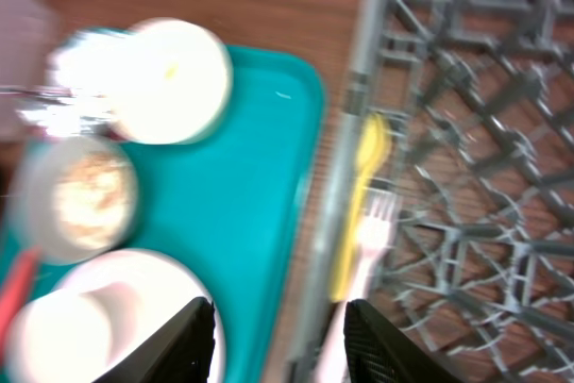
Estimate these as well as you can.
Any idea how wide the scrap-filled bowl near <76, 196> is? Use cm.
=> 11.4 centimeters
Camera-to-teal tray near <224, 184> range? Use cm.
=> That's 33.9 centimeters.
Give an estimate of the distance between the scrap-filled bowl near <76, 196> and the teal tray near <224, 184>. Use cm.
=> Looks like 15.9 centimeters.
